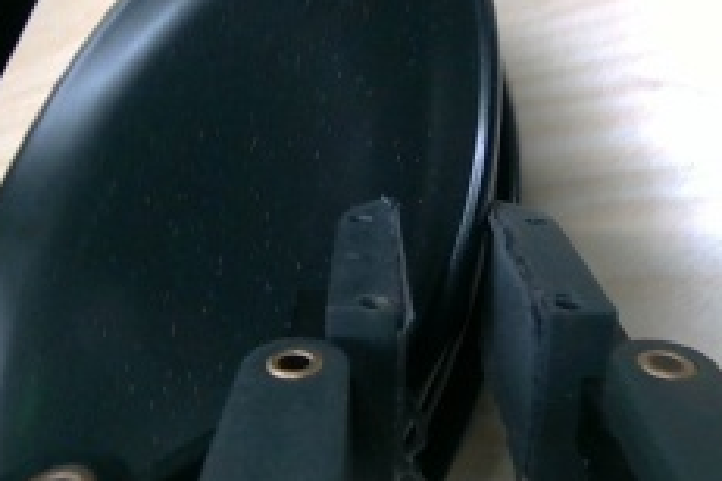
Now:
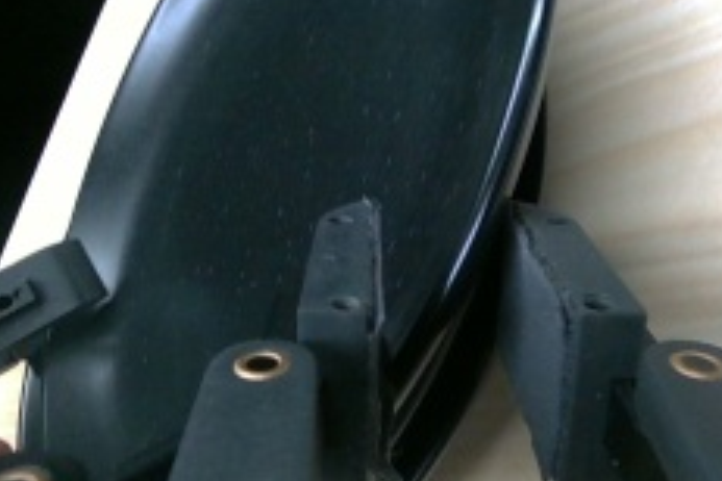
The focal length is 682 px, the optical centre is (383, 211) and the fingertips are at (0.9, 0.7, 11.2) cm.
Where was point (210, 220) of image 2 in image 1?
[139, 236]
